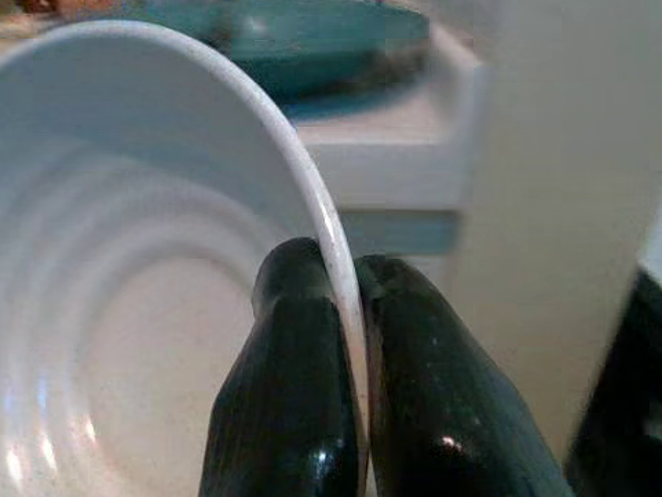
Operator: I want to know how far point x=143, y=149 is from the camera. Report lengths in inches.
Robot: 5.5 inches.
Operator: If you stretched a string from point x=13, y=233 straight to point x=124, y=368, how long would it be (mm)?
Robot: 52 millimetres.
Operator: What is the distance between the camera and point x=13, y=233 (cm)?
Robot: 15.7 centimetres.
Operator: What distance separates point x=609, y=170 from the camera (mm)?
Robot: 265 millimetres.
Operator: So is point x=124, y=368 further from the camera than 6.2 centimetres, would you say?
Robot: Yep.
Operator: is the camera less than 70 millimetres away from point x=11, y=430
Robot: Nope.
